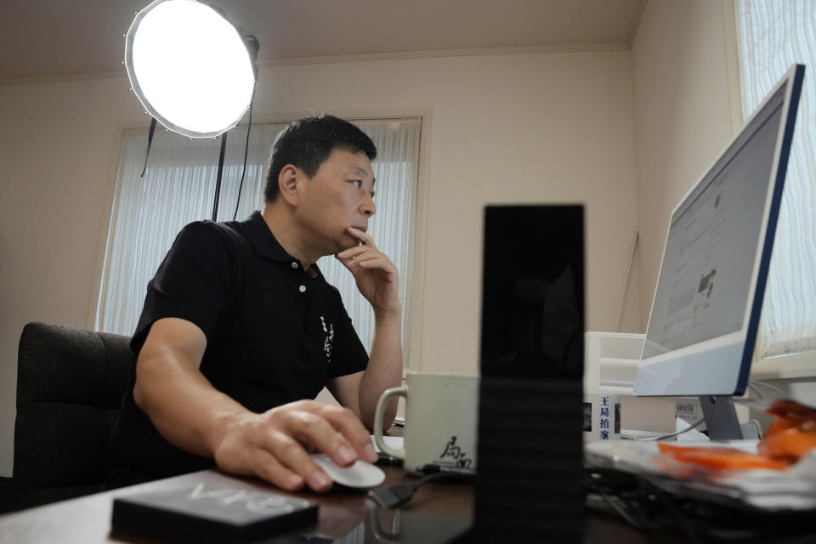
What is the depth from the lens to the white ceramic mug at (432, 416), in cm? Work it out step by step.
Edge pixels: (373, 422), (477, 422)
Physical size across the line of sight ≈ 10.4 cm
Size in pixels = 477 - 373 = 104 px
Focal length ≈ 540 px
Depth = focal length * physical size / size in pixels = 540 * 10.4 / 104 = 54.0 cm
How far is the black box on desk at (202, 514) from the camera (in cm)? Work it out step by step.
Edge pixels: (111, 513), (318, 513)
Physical size across the line of sight ≈ 11.7 cm
Size in pixels = 318 - 111 = 207 px
Depth = focal length * physical size / size in pixels = 540 * 11.7 / 207 = 30.5 cm
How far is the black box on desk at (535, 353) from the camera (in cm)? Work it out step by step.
Edge pixels: (529, 205), (529, 543)
Physical size across the line of sight ≈ 15.9 cm
Size in pixels = 543 - 205 = 338 px
Depth = focal length * physical size / size in pixels = 540 * 15.9 / 338 = 25.4 cm
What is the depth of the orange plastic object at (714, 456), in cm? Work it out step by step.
Edge pixels: (661, 453), (788, 464)
Physical size across the line of sight ≈ 9.1 cm
Size in pixels = sqrt((788 - 661)^2 + (464 - 453)^2) = 127 px
Depth = focal length * physical size / size in pixels = 540 * 9.1 / 127 = 38.7 cm
